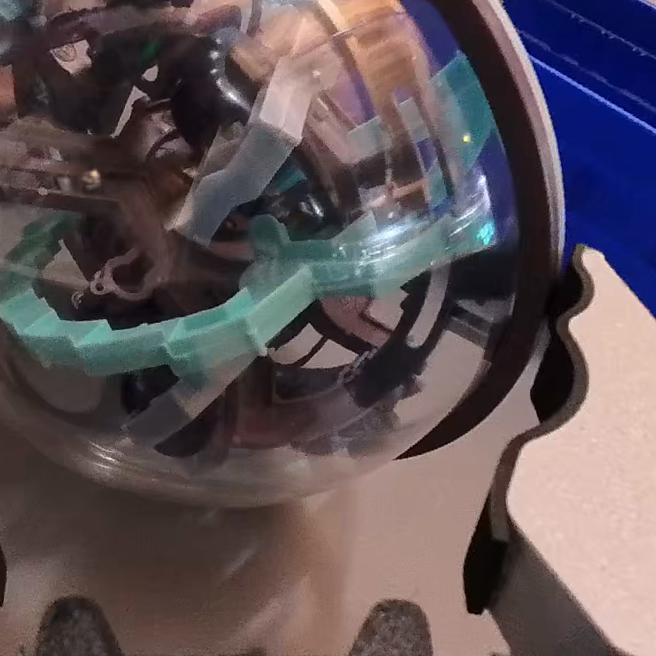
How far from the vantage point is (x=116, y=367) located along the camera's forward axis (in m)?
0.11

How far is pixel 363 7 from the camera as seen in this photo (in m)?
0.11

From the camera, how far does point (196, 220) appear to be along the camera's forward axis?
0.357 feet

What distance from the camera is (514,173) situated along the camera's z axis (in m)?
0.12

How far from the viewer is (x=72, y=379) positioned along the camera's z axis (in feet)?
0.39

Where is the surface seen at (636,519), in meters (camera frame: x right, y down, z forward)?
(0.032, 0.020, 0.077)

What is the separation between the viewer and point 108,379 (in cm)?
11.7

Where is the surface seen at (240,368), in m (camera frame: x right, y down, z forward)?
(-0.017, 0.007, 0.114)

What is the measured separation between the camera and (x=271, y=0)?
0.351 feet

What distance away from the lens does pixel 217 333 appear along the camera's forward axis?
107mm

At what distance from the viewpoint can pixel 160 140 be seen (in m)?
0.11
